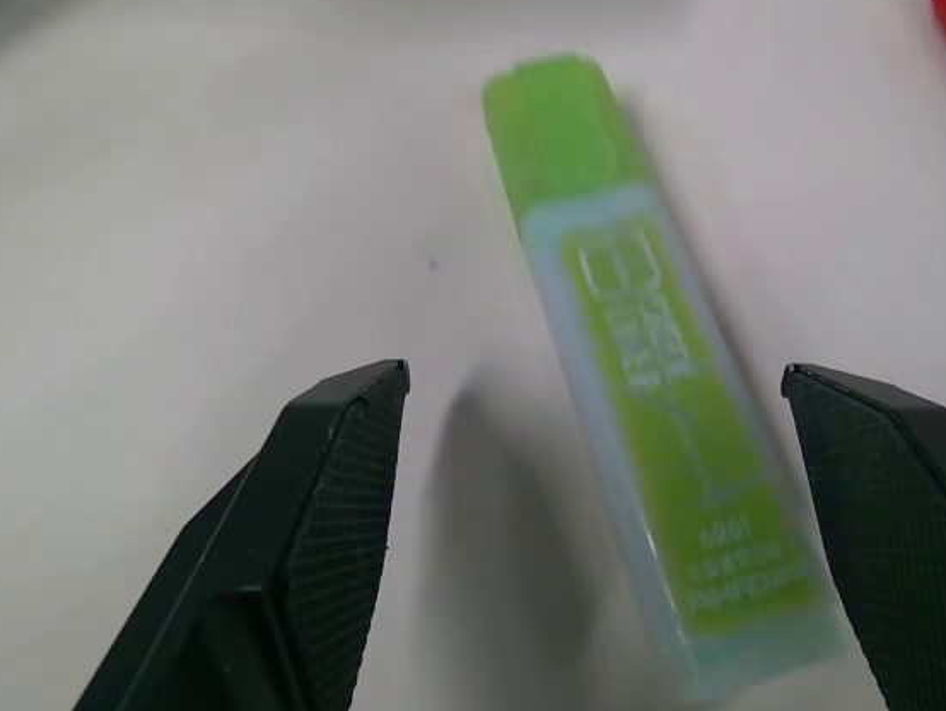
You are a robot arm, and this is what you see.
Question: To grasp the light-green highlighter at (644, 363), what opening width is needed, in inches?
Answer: Best guess: 1.0 inches.

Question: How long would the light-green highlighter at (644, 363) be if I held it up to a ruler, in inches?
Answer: It's about 4.4 inches long.

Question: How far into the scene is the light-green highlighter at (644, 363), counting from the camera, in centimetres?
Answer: It's about 10.5 centimetres away.

